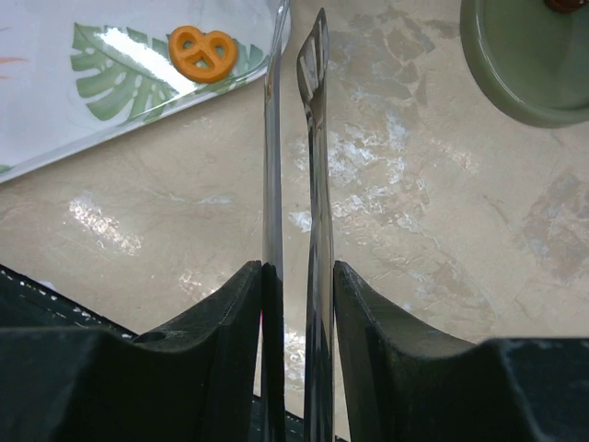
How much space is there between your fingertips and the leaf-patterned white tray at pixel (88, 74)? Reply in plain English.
Distance from the fingertips to the leaf-patterned white tray at pixel (88, 74): 215 mm.
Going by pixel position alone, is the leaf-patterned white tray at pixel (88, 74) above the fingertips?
Yes.
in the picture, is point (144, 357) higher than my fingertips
No.
